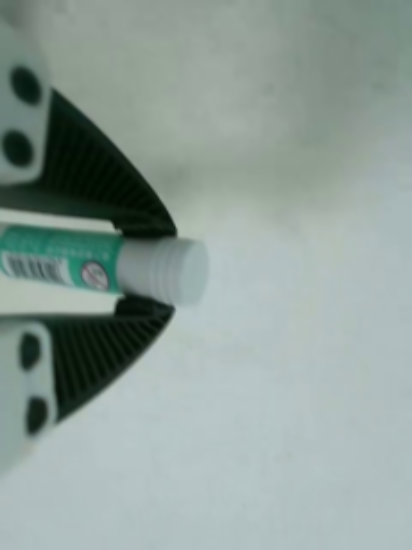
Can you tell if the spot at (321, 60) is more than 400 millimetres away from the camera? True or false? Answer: False
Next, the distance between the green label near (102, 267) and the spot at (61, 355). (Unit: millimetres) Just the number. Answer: 49
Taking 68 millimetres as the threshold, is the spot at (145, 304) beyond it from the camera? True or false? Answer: True
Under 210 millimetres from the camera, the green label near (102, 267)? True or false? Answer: True
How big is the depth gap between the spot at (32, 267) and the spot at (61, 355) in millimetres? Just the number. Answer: 51
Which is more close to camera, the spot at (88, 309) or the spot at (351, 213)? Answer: spot at (351, 213)
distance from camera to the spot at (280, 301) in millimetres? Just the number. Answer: 185
